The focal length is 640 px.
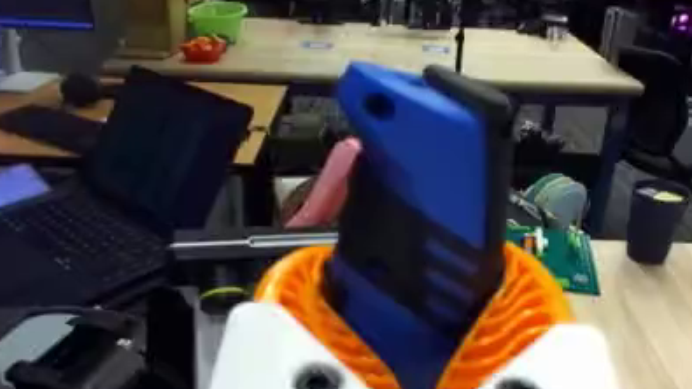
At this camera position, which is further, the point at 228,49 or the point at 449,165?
the point at 228,49

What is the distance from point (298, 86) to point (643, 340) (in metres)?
1.431

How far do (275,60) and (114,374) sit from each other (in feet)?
5.949

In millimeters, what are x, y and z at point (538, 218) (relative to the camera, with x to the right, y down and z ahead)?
(351, 43, 1143)

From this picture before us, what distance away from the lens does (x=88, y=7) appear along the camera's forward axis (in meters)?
1.651

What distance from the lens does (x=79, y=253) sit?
2.859ft

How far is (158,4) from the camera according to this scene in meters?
2.012

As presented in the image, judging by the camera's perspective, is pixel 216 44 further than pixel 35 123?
Yes

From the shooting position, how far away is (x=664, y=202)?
0.840m

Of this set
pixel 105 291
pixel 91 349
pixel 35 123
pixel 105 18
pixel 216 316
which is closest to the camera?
pixel 216 316

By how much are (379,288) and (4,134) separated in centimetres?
149.8

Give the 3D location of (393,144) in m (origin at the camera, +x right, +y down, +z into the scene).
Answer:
(0.012, -0.012, 0.160)

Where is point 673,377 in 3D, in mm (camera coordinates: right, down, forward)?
(354, 198, 662)

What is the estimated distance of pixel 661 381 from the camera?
66.0cm

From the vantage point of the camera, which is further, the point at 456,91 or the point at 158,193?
the point at 158,193

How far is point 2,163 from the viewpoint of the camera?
1380 mm

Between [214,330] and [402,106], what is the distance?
167 millimetres

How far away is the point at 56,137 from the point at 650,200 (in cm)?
120.2

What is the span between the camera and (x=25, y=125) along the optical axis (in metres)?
1.503

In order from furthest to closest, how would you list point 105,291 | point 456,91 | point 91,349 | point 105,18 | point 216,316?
point 105,18 → point 105,291 → point 91,349 → point 216,316 → point 456,91

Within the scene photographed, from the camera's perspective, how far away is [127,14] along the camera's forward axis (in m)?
2.027

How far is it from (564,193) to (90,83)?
45.92 inches

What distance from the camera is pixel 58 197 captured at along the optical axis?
1.005 metres
